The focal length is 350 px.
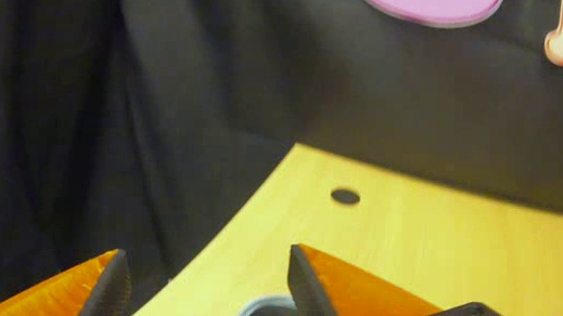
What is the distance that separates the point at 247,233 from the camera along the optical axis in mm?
480

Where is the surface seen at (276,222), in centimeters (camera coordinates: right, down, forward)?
(-0.5, 10.8, 50.7)

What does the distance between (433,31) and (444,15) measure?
0.04 meters

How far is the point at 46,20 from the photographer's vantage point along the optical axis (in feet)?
1.37

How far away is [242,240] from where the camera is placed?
0.47 m

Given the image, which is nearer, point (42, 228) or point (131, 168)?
point (42, 228)

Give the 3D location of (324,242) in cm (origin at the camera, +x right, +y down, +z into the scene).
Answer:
(6.4, 13.6, 47.7)

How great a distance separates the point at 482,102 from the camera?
1.694 ft

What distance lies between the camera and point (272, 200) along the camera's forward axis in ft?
1.81

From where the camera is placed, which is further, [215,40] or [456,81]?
[215,40]

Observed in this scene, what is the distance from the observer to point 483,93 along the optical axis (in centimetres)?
50.7

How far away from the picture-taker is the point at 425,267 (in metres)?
0.43

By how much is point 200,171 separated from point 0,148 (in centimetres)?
44.3

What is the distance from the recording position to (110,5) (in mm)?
531

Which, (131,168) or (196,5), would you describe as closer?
(196,5)

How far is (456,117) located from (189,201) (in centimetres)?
63.3

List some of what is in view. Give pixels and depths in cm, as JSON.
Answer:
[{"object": "wooden table", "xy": [471, 242], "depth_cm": 47.4}]

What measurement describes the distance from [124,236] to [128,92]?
16.29 inches
